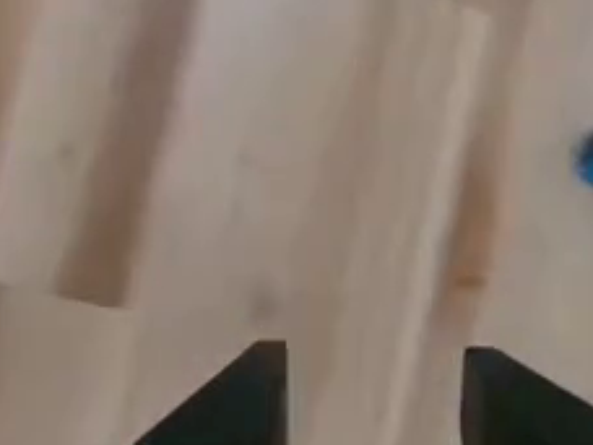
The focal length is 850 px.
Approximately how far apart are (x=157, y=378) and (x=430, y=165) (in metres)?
0.104

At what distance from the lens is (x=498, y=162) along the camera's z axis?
0.265 m

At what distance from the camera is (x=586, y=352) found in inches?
10.59

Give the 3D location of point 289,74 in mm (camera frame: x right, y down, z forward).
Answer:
(-2, -44, 252)

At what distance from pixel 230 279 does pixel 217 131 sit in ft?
0.143

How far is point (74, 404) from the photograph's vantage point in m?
0.238

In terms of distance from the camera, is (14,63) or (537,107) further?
(537,107)

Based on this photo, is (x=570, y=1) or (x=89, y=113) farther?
(x=570, y=1)

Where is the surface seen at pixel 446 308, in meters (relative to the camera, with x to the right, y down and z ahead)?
(0.046, 0.027, 0.260)

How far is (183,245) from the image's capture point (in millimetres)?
245

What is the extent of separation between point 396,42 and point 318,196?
0.053m

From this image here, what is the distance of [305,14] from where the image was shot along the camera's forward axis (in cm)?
25.4

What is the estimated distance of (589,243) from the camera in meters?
0.270

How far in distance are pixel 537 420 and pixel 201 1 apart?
0.192m

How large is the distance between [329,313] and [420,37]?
0.293 ft

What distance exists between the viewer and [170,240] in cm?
24.4

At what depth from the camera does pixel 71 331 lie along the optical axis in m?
0.238

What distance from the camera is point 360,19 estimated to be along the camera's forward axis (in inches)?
10.12

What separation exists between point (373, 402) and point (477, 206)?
69 mm

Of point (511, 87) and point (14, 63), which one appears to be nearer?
point (14, 63)

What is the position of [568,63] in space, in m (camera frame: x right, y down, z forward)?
(0.088, -0.051, 0.270)
